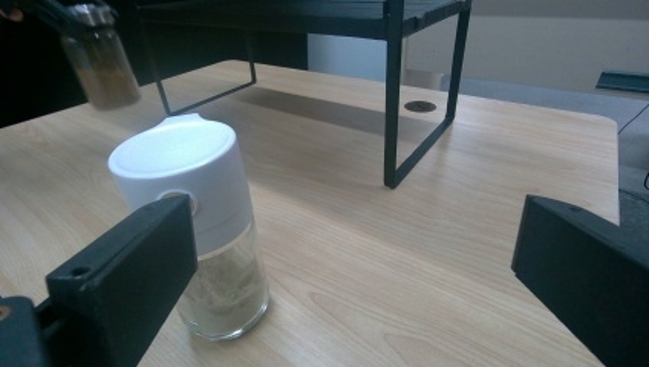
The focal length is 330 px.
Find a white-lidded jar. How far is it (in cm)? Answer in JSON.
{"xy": [179, 159], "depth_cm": 17.0}
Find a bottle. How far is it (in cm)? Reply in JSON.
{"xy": [94, 49], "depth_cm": 39.8}
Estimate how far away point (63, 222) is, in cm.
37.8
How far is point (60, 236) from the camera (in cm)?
35.7
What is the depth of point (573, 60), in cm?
133.4
